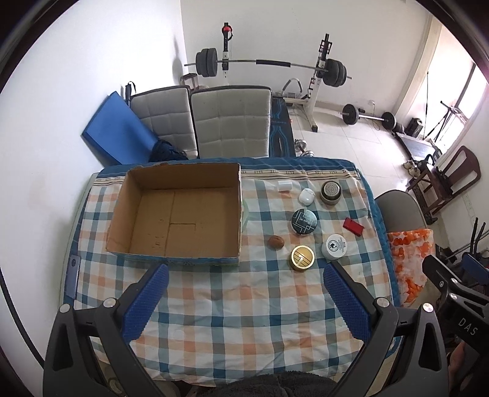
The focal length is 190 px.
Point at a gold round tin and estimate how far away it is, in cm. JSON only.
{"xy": [301, 258], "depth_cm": 45.9}
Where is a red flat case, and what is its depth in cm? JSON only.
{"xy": [353, 226], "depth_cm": 51.6}
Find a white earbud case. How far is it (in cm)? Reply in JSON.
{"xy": [307, 195], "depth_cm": 55.4}
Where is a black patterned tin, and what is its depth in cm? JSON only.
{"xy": [304, 221], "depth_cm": 50.9}
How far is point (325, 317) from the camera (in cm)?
39.3
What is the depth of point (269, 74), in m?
1.754
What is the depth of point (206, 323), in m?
0.387
